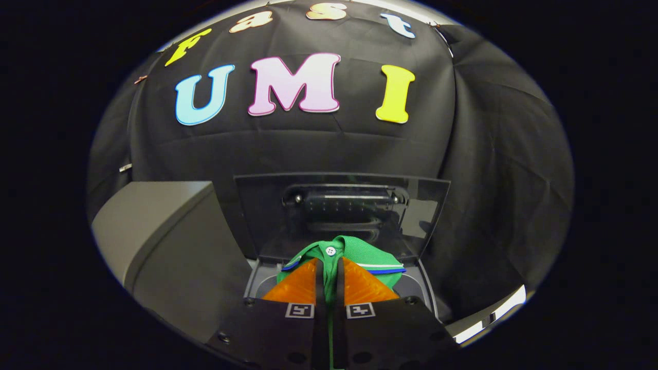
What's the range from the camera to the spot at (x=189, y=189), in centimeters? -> 19.8
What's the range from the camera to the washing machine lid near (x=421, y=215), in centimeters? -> 28.7
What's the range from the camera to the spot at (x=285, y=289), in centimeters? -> 8.7
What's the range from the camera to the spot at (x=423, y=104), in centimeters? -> 57.1
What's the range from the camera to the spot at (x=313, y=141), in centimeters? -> 63.0
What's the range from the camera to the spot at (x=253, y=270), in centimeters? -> 29.8
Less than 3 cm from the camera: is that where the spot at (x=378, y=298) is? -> No.
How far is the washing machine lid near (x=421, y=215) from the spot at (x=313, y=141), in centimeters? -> 50.6
